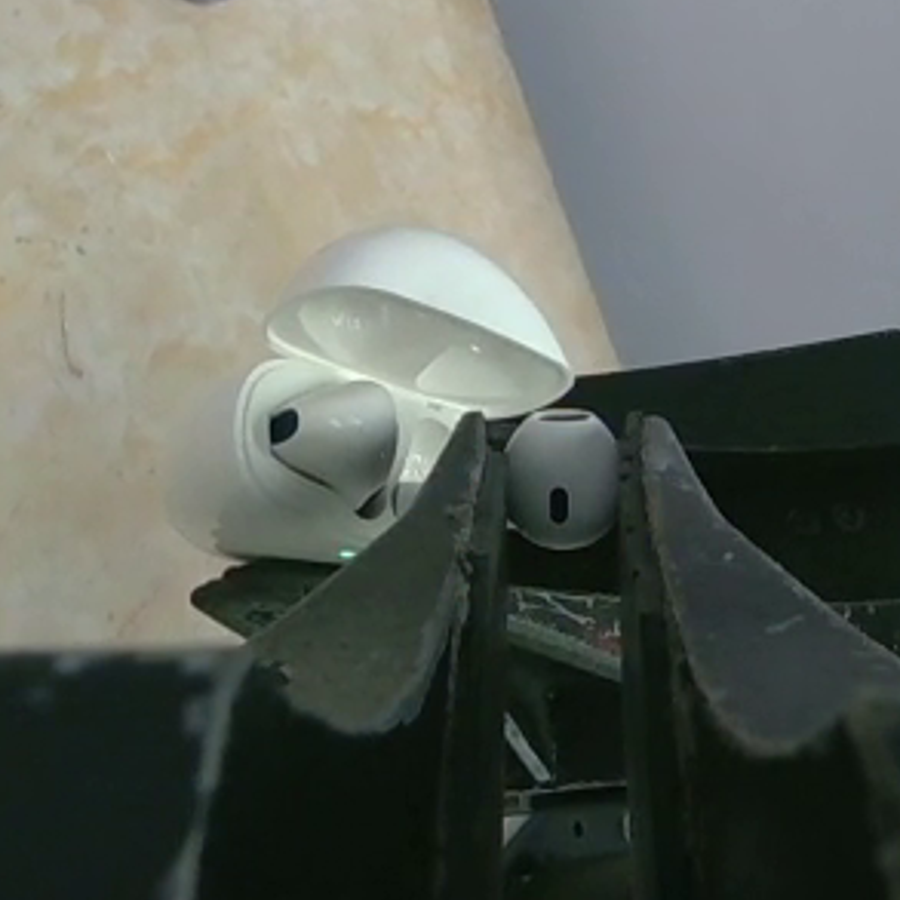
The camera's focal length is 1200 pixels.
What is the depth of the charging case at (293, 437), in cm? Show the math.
Real size ≈ 5.3 cm
Edges: (177, 528), (505, 274)
Size in the image = sqrt((505 - 177)^2 + (528 - 274)^2) = 415 px
Depth = focal length * real size / size in the image = 1200 * 5.3 / 415 = 15.3 cm
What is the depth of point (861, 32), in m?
0.645
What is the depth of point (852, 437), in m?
0.205
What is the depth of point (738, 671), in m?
0.074
